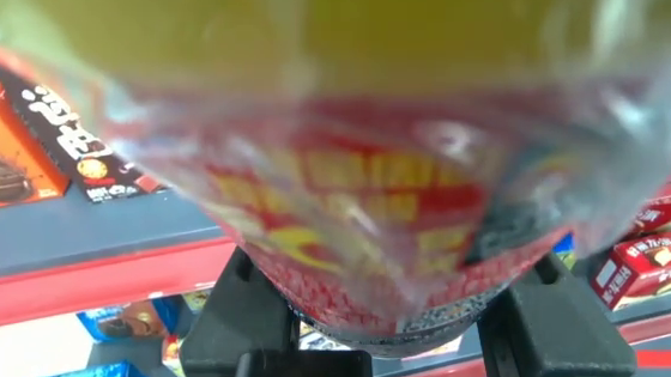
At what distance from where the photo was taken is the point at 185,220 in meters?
0.325

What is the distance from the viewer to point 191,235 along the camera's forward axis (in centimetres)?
31.6

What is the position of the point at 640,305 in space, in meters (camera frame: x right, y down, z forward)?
(0.536, 0.207, 0.676)

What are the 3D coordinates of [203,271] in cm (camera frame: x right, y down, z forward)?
(-10.4, 6.5, 31.7)

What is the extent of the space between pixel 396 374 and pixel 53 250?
0.483 metres

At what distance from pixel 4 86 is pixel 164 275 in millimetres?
167

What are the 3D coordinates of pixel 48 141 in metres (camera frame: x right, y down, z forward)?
(-0.211, -0.034, 0.297)

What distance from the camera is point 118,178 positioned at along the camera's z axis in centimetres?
32.8

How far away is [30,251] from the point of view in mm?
312

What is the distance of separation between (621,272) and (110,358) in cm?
81.8

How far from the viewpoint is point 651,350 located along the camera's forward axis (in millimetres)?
781

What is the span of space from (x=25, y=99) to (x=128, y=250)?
0.125 metres

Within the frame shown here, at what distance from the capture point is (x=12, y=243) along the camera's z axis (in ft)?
1.047

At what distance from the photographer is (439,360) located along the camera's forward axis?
24.16 inches

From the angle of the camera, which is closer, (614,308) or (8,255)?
(8,255)

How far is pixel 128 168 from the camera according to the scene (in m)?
0.323

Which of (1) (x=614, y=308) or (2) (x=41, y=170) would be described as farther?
(1) (x=614, y=308)

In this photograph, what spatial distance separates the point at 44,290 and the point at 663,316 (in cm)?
86.9

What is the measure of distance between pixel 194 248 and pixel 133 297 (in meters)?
0.063

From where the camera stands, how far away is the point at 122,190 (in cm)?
33.7
